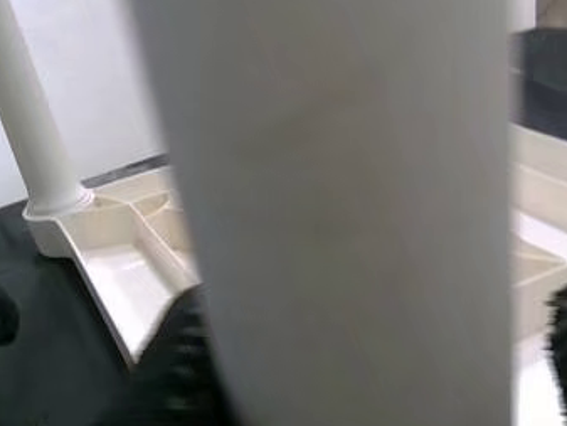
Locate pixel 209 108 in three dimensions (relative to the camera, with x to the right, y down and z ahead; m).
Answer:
(-0.007, -0.009, 0.063)

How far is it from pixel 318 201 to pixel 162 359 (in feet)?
0.093

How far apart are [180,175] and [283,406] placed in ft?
0.085

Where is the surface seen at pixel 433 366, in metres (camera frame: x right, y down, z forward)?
(0.015, 0.015, 0.067)

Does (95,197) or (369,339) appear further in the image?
(95,197)

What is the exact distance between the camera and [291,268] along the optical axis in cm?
6.4

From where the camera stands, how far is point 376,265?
0.206ft

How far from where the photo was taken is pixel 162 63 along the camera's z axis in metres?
0.064

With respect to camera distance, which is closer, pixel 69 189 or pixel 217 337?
pixel 217 337

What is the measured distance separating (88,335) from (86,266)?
0.056 m

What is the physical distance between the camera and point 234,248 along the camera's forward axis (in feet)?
0.219

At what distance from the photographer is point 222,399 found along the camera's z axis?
0.249 feet

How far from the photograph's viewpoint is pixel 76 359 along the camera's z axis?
0.377 meters

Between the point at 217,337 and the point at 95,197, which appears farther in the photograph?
the point at 95,197

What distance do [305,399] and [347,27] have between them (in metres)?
0.037

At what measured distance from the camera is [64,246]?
484 mm

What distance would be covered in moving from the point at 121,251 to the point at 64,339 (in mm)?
94

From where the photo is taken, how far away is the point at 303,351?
0.067 meters

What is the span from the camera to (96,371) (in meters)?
0.366

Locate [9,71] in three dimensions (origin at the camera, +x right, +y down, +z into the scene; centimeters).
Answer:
(-18.7, -9.6, 49.5)

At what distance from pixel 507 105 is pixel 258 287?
1.17 inches
